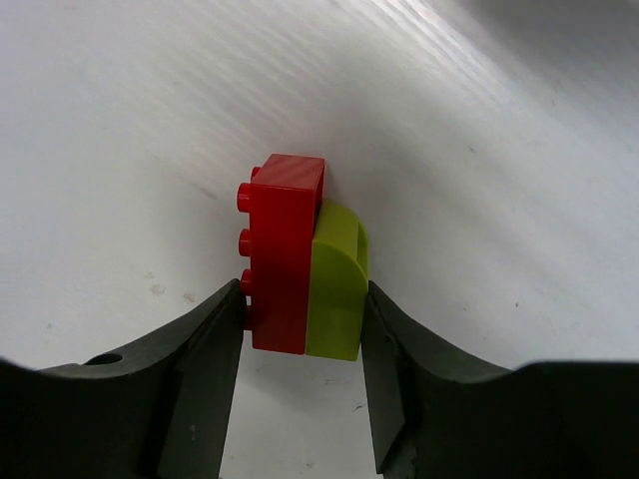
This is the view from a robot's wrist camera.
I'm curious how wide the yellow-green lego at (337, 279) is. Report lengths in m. around 0.018 m
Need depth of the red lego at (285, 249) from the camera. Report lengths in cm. around 12.3 cm
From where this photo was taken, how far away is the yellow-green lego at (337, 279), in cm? around 12.6 cm
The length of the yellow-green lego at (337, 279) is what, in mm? around 55 mm
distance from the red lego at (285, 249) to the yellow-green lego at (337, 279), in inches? around 0.8 in
